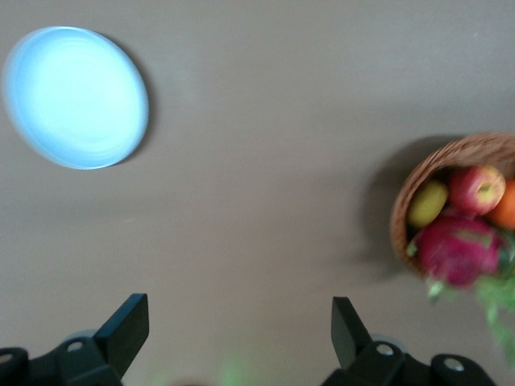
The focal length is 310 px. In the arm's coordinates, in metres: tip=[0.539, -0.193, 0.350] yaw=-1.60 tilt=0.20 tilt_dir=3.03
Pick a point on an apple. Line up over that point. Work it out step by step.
Apple: pixel (476, 186)
Where the gripper would land: (256, 173)
Gap right in the image ≈ 0.306 m
Gap up in the image ≈ -0.006 m
Image right, in the arm's axes = (cos(yaw), sin(yaw)) = (cos(-1.60), sin(-1.60)) = (-0.029, -1.000)
Image up, in the arm's axes = (-sin(yaw), cos(yaw)) = (1.000, -0.029)
Move = gap right × image right + gap up × image up = 0.306 × (-0.029, -1.000) + (-0.006) × (1.000, -0.029) = (-0.015, -0.306) m
Target = tip + move = (0.539, -0.193) + (-0.015, -0.306) = (0.524, -0.499) m
Length of the move = √((-0.015)² + (-0.306)²) = 0.306 m
Lined up before moving (within 0.02 m)? 0.306 ≥ 0.02, so no
